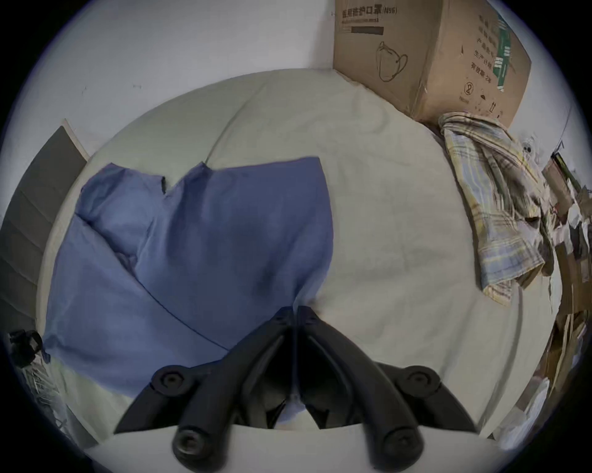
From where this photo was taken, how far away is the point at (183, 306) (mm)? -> 123 mm.
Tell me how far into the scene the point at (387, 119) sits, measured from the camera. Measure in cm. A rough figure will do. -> Its depth is about 26 cm.
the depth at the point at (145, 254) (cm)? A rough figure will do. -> Somewhere near 14 cm.
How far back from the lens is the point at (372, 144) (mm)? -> Somewhere near 210 mm.
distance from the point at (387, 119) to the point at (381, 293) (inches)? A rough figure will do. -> About 13 in apart.
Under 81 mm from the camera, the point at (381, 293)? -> no
